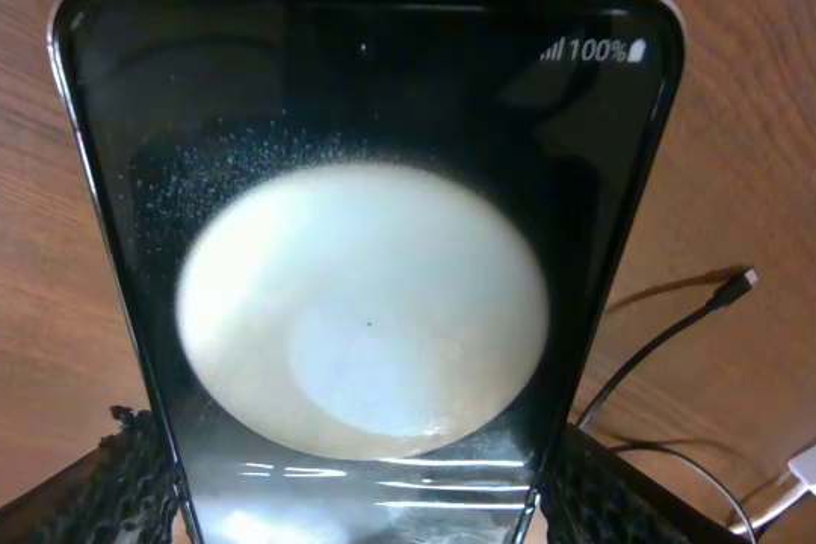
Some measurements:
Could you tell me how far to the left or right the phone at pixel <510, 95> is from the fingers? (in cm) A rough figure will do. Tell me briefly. 2 cm right, approximately.
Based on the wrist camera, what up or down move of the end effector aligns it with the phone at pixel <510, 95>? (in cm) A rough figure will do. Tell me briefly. Offset is 7 cm up.
